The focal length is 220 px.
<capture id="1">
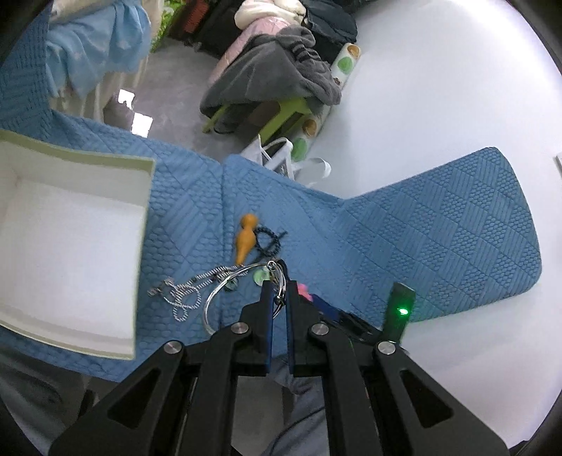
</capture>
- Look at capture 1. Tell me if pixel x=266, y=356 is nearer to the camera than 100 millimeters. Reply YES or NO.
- YES
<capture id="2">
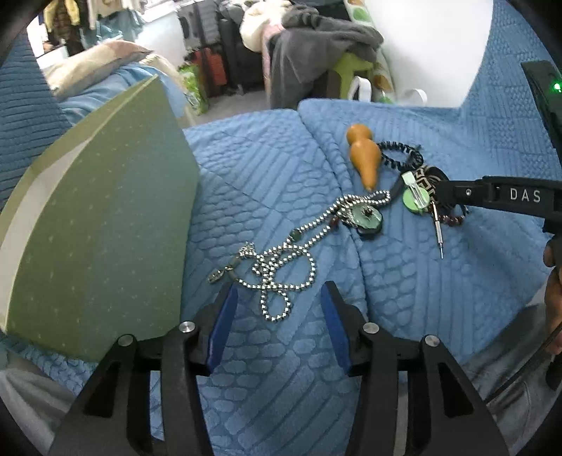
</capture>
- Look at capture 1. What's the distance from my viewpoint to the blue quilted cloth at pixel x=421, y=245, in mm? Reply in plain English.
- The camera is separated from the blue quilted cloth at pixel x=421, y=245 by 417 millimeters.
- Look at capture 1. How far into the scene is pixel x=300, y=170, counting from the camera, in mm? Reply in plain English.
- The estimated depth of pixel x=300, y=170 from the camera is 714 millimeters.
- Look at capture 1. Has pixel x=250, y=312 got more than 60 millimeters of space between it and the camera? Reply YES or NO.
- YES
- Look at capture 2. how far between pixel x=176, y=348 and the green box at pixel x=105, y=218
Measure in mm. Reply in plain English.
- The Euclidean distance from pixel x=176, y=348 to the green box at pixel x=105, y=218 measures 59 millimeters.
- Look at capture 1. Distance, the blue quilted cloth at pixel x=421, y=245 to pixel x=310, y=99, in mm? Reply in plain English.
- The direct distance between the blue quilted cloth at pixel x=421, y=245 and pixel x=310, y=99 works out to 561 millimeters.
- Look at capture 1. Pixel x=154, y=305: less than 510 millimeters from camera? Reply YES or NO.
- YES
